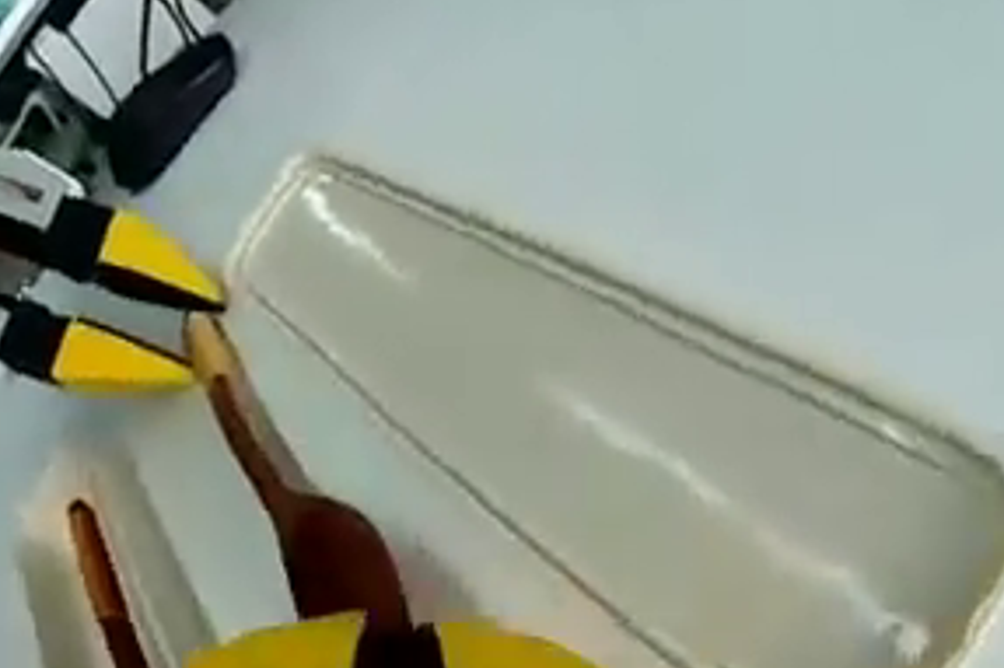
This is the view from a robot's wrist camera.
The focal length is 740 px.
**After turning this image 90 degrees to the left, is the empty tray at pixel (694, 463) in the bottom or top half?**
top

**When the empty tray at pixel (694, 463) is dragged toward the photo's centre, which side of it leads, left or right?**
left

